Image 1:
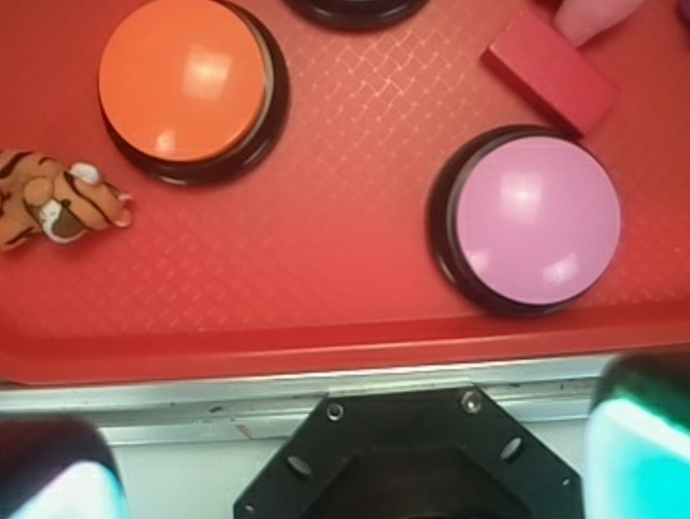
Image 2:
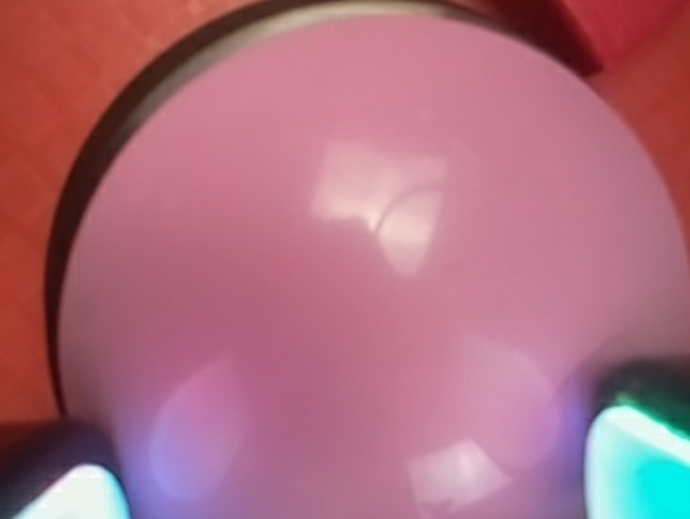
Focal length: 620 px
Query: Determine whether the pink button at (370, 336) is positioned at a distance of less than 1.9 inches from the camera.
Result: No.
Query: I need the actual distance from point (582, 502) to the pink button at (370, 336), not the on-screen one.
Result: 1.3 inches.
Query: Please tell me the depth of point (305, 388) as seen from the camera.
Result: 2.4 inches.
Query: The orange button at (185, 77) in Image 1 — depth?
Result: 9.8 inches.
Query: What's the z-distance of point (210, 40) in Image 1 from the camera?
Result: 9.8 inches.
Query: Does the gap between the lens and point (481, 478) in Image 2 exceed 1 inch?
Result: Yes.
